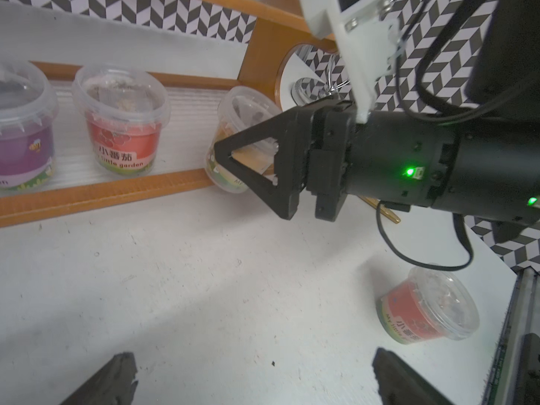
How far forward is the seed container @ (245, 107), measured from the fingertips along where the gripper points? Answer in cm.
~17.9 centimetres
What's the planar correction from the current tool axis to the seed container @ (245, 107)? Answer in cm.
right by 0.4 centimetres, up by 6.9 centimetres
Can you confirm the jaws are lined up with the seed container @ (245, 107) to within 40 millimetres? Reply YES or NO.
NO
